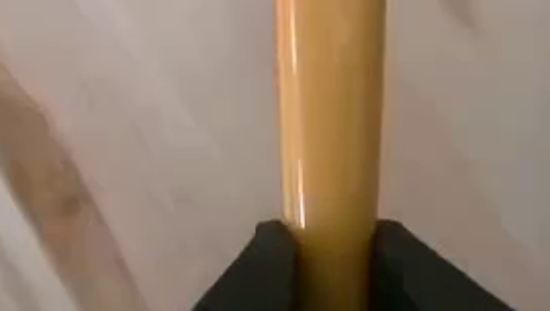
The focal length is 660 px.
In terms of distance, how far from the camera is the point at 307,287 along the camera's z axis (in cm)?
9.6

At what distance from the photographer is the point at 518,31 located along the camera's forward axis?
0.145m

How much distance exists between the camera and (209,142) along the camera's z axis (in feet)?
0.497

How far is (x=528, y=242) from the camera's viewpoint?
0.143 meters

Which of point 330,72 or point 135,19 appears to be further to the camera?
point 135,19

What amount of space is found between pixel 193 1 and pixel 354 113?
76 mm

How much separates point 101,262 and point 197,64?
51mm

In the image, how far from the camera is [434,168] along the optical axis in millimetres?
146

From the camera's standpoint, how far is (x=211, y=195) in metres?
0.151

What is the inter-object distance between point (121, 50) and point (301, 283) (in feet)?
0.272

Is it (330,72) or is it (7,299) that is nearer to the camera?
(330,72)

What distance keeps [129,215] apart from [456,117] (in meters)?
0.077

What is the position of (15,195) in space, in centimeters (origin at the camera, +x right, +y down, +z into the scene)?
(-6.1, 0.9, 15.6)

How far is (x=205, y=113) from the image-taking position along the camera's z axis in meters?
0.152

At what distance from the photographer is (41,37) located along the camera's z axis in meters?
0.157

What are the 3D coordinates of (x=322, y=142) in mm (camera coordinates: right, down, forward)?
(6, -2, 91)
